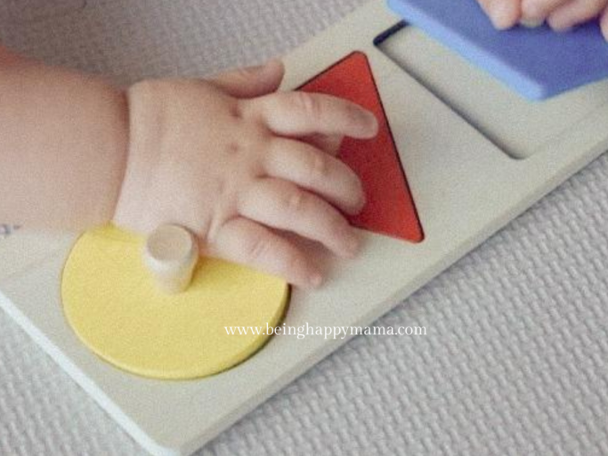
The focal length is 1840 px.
Let me know the depth of the blue rectangle puzzle piece @ (517, 46). Measure in cm.
About 69.4 centimetres.
What's the physical length of the yellow circle puzzle piece @ (161, 315), in cm?
About 7.6 centimetres.
Estimate the camera's range to the yellow circle puzzle piece @ (161, 315). Measure in cm.
About 64.2 centimetres.
